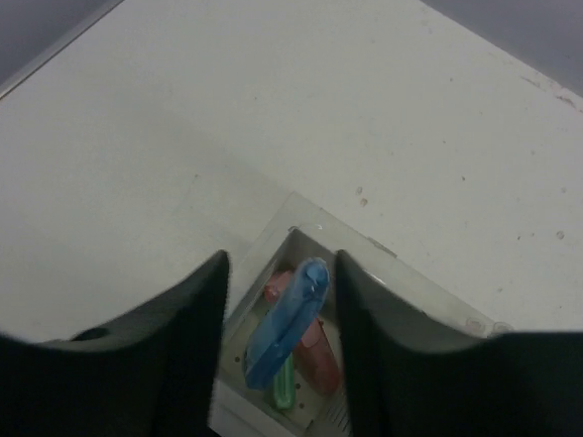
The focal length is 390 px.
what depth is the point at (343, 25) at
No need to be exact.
It's roughly 16 inches from the lens.
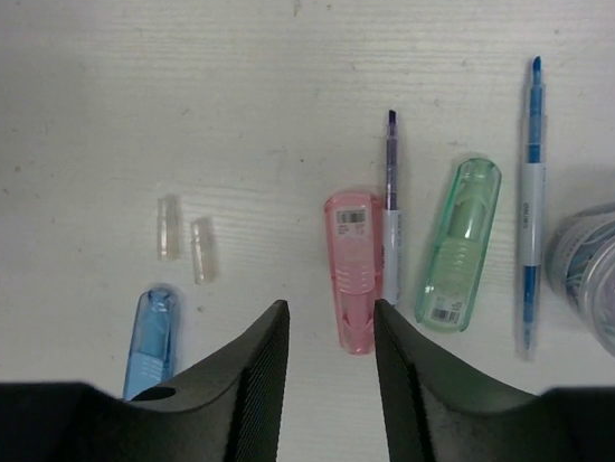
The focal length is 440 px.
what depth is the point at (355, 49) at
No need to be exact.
It's roughly 8 inches from the lens.
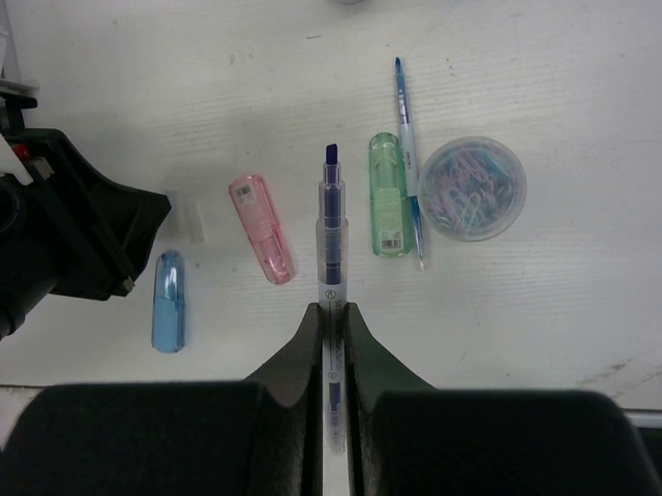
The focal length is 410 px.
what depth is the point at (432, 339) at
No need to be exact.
It's roughly 12 inches from the lens.
